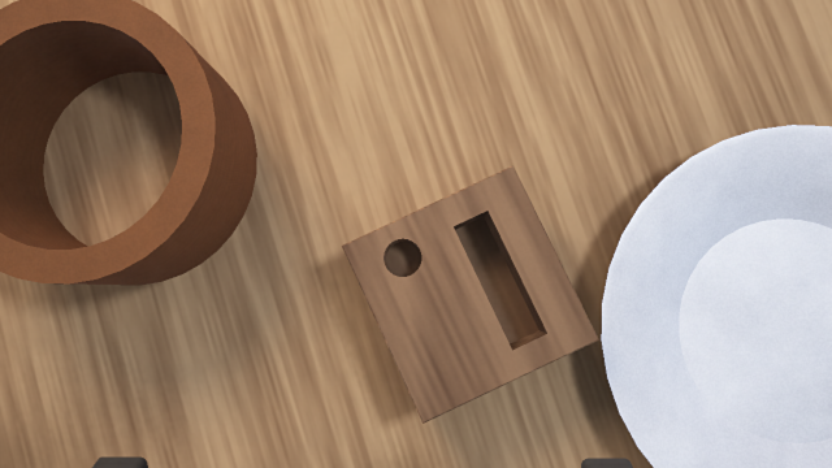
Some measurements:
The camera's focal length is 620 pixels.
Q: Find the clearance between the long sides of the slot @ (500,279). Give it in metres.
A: ~0.013 metres.
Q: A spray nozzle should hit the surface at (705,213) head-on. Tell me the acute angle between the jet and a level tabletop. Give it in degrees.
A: ~66 deg.
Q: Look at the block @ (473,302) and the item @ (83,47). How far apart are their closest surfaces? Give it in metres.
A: ~0.046 metres.
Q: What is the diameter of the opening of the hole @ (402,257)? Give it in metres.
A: ~0.013 metres.
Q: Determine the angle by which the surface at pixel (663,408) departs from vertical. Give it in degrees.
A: ~67 deg.
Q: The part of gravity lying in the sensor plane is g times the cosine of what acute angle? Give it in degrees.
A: ~85 deg.
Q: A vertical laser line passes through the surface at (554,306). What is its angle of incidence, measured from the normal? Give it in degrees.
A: ~0 deg.
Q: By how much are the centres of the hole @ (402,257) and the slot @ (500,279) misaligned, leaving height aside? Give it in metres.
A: ~0.034 metres.
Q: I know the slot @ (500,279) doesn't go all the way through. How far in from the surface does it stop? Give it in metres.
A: ~0.017 metres.
